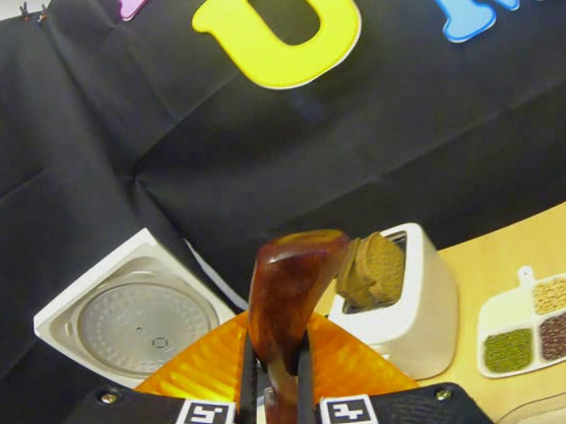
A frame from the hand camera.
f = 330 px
Of the surface at (35, 179) and the surface at (368, 42), the one farther from the camera is the surface at (35, 179).
Of the surface at (322, 113) and the surface at (287, 307), the lower depth value goes to the surface at (287, 307).
Depth comparison of the surface at (305, 63) and the surface at (378, 263): the farther is the surface at (305, 63).
The depth of the surface at (550, 162) is 50.6 cm.
The Euclidean distance from the surface at (550, 162) to the surface at (378, 263) measures 48.7 cm.
Measured in 3D, the distance from the surface at (305, 63) to the surface at (35, 179) is 101.9 cm.
